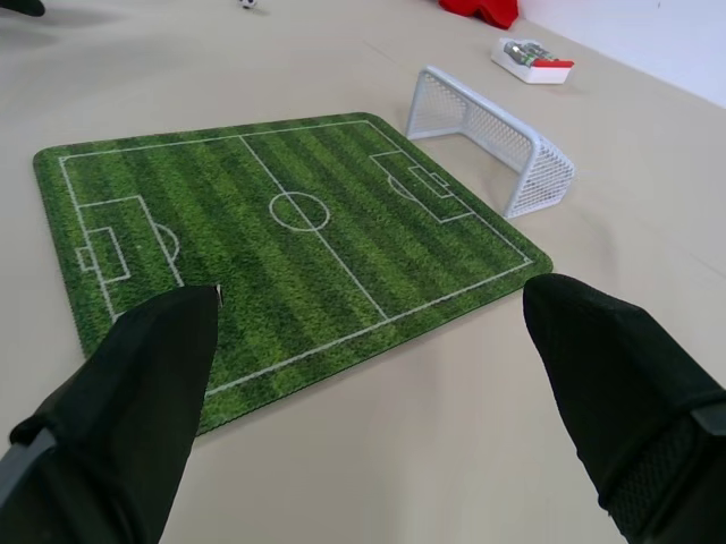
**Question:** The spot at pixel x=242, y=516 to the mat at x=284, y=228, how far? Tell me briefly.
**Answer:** Somewhere around 14.2 cm.

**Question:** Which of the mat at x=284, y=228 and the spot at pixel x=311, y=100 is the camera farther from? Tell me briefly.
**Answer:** The spot at pixel x=311, y=100, I'd say.

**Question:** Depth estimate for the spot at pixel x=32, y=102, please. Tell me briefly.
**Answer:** It's 28.5 cm away.

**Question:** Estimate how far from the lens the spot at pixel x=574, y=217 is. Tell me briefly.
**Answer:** Looks like 30.3 cm.

